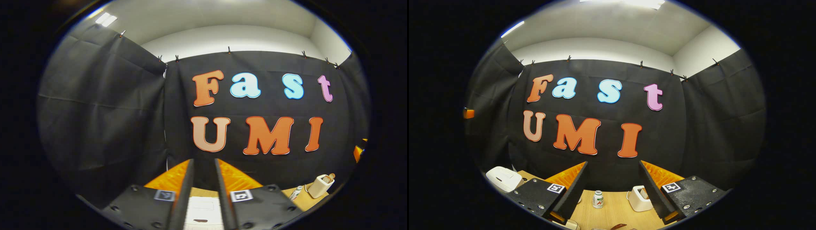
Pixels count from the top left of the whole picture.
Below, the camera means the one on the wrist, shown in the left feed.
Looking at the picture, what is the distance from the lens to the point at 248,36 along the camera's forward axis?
114.5cm

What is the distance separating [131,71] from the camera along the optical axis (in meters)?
0.666

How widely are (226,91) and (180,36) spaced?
152.5 cm

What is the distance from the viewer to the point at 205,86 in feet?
3.029

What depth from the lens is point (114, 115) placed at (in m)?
0.527

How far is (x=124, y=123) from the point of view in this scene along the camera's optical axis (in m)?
0.600

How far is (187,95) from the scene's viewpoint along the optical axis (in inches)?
38.93

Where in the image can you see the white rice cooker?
(203, 215)

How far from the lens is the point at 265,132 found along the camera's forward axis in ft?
2.231

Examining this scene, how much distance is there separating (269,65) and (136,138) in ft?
3.979

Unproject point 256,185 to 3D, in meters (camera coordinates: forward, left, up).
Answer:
(0.073, -0.048, -0.072)

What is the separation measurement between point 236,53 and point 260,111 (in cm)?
62.9

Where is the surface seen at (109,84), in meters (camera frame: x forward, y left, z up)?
(0.486, 0.580, 0.213)

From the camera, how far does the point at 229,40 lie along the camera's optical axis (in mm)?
1188

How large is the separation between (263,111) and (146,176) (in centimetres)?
105.7

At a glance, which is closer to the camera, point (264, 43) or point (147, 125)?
point (147, 125)

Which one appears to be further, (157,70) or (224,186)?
(157,70)

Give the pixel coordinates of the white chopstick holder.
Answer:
(319,186)
